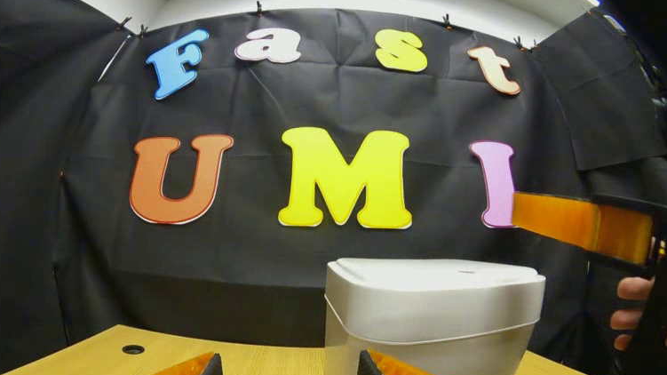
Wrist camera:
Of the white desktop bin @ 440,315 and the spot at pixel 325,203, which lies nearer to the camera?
the white desktop bin @ 440,315
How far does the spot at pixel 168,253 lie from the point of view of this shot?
~23.1 in
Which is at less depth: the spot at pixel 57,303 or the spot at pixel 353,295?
the spot at pixel 353,295
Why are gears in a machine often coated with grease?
Grease reduces friction and wear where the gear teeth rub together.
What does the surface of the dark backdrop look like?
The dark backdrop is plain black with visible creases and folds.
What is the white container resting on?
The white container is resting on a light wooden table.
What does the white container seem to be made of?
Smooth white plastic.
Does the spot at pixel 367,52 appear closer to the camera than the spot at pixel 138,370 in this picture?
no
